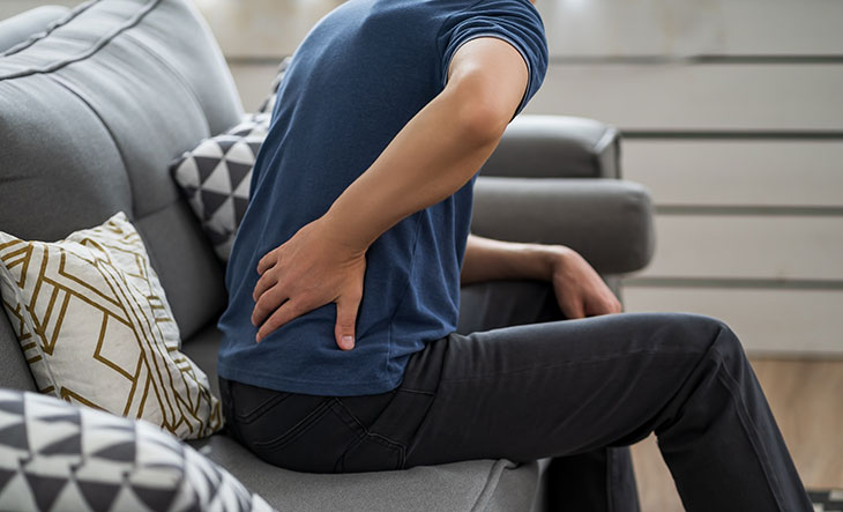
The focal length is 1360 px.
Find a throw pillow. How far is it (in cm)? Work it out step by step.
Pixel: (225, 172)
Edges: (204, 230), (285, 57)
Apparent size = √((285 - 204)² + (230 - 57)²) = 191 px
Physical size ≈ 36.0 cm
Depth = focal length × physical size / apparent size = 1360 × 36.0 / 191 = 256.3 cm
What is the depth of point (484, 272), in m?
2.519
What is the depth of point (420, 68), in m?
1.901
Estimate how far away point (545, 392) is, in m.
1.970
